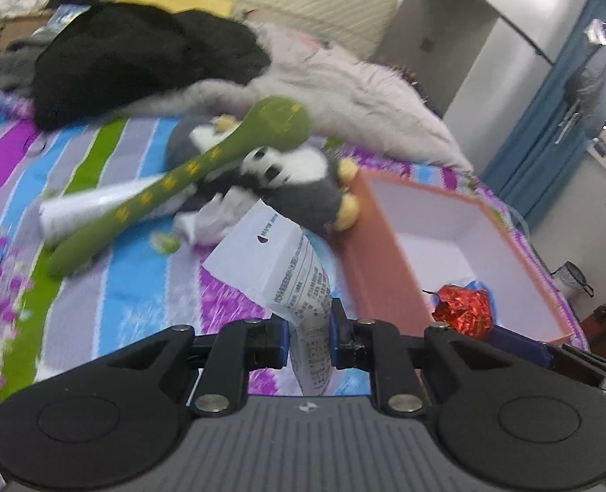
Estimate depth: point x=478, y=256. Round it.
~60 centimeters

Which of point x=447, y=183 and point x=299, y=218 is at the greater distance from the camera?
point x=447, y=183

Given point x=83, y=249 and point x=433, y=22, return the one closer to the camera.
point x=83, y=249

